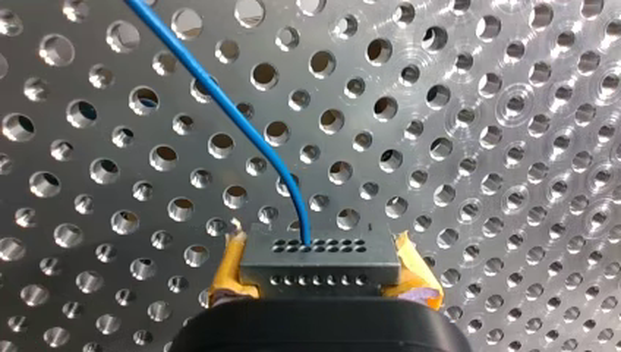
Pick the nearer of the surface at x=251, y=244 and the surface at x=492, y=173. I'd say the surface at x=251, y=244.
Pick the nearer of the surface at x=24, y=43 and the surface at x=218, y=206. I'd say the surface at x=24, y=43.
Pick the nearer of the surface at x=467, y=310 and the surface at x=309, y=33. I'd say the surface at x=309, y=33.
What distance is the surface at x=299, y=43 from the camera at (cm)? The surface at x=299, y=43 sits about 14.6 cm away.
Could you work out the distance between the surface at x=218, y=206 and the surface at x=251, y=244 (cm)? I get 4.4 cm.
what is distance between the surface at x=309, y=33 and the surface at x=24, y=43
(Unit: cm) They're about 8.7 cm apart.
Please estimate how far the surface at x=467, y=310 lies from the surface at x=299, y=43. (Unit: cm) It comes to 14.0 cm.
